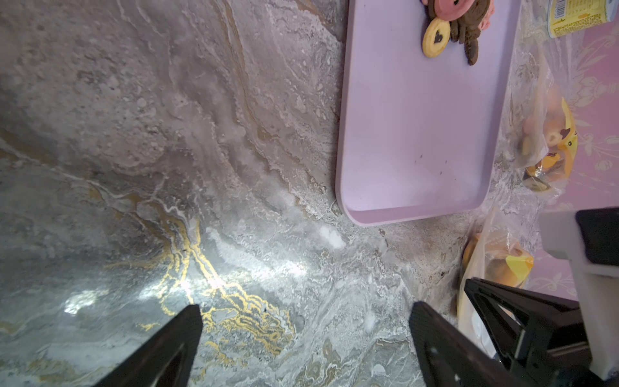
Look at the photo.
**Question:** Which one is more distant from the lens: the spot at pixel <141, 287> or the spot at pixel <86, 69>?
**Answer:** spot at pixel <141, 287>

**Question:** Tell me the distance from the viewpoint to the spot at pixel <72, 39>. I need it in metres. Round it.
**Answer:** 0.09

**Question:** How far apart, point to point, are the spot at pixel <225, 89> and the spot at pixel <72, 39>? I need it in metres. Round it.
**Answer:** 0.06

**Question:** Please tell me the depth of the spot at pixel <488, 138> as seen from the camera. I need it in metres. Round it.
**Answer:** 0.30

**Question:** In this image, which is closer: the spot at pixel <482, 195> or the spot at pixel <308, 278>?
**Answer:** spot at pixel <308, 278>

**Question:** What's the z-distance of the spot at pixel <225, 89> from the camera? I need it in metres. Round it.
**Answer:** 0.13

